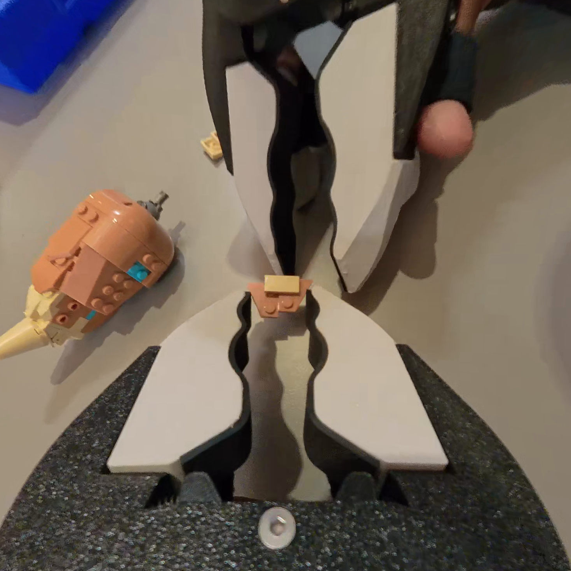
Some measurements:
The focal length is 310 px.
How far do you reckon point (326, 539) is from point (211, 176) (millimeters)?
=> Approximately 205 millimeters.
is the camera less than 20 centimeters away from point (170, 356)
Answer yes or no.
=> yes
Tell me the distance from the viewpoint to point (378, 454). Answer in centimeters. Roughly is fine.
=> 6 centimeters from the camera.
